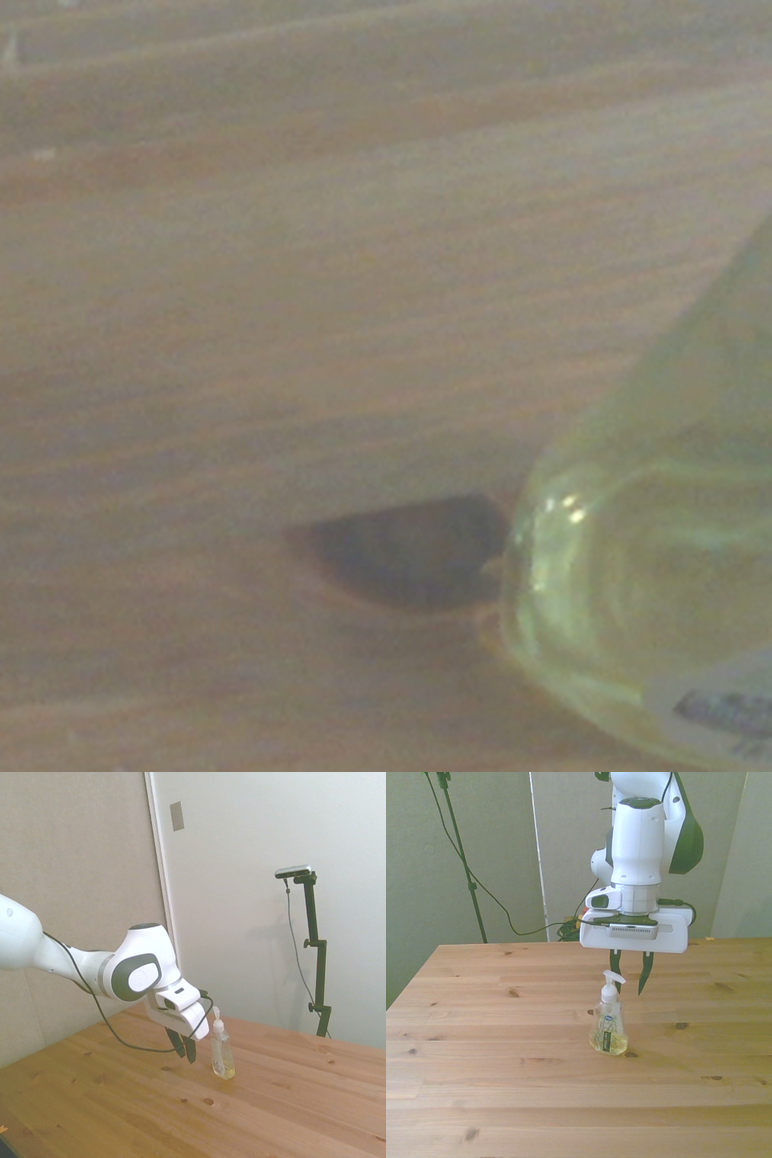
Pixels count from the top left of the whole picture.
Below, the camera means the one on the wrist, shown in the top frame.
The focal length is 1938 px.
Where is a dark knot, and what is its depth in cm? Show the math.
Location: (405, 549)
Opposite edges: (394, 508), (413, 609)
Size in the image = √((413 − 394)² + (609 − 508)²) = 103 px
Actual size ≈ 1.3 cm
Depth = focal length × actual size ÷ size in the image = 1938 × 1.3 ÷ 103 = 24.5 cm
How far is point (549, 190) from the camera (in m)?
0.251
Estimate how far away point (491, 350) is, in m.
0.245
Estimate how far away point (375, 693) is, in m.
0.234
